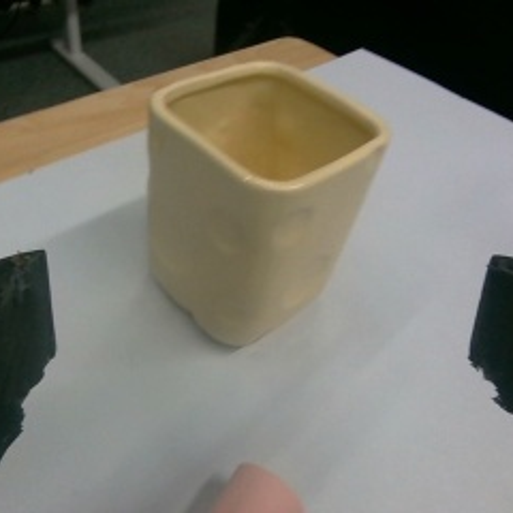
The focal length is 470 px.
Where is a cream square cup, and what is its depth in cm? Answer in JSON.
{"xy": [266, 146], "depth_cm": 24.9}
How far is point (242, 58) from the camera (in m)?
0.514
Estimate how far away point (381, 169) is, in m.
0.364
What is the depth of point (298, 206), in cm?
16.6
